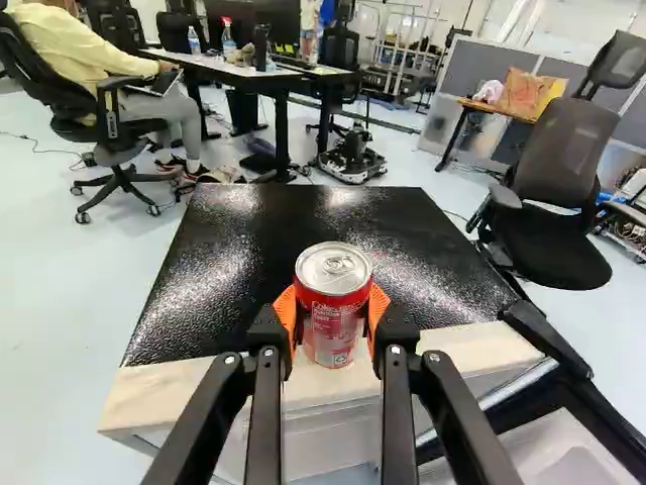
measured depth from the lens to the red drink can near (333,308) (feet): 0.5
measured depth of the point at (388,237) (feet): 1.3
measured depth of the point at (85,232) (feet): 4.6
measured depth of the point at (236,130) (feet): 10.0
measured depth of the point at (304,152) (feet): 9.1
